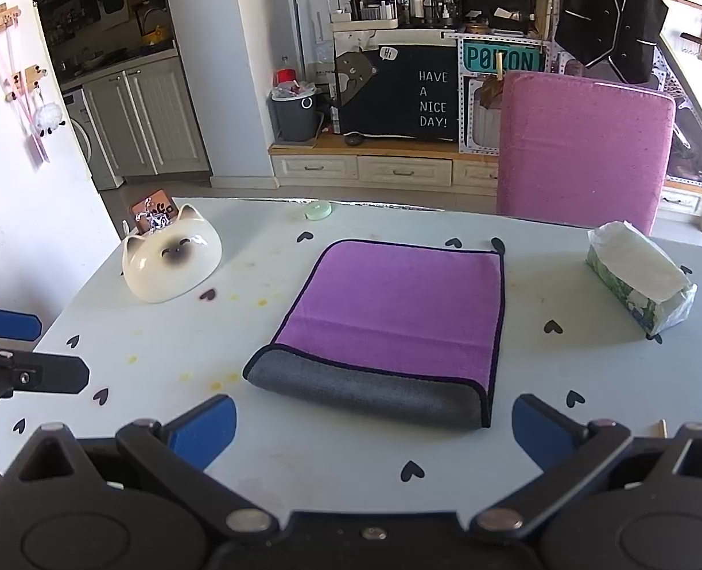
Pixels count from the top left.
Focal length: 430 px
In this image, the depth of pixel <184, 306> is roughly 0.65 m.
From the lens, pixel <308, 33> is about 2.16 m away.
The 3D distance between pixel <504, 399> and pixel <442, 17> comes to 1.77 m.
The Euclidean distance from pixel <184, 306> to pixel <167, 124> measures 2.12 m.
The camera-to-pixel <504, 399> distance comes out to 0.47 m.
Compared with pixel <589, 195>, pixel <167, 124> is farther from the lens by 0.72 m.
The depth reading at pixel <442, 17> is 1.61 m.
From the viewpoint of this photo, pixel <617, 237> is 0.54 m away.
